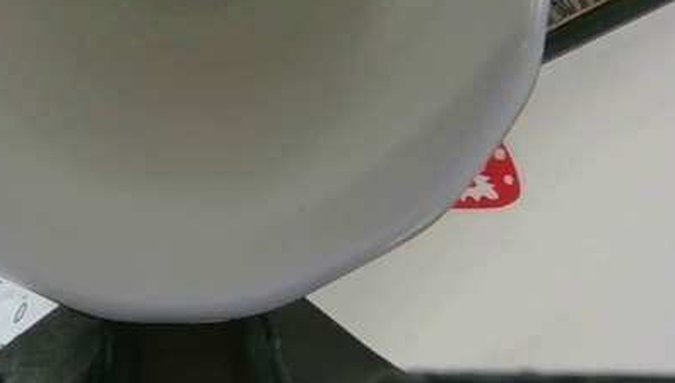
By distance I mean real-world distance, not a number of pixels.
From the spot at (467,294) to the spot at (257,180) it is 6.5 inches.
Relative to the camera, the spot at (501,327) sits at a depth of 10.1 inches.
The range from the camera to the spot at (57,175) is 3.4 inches.
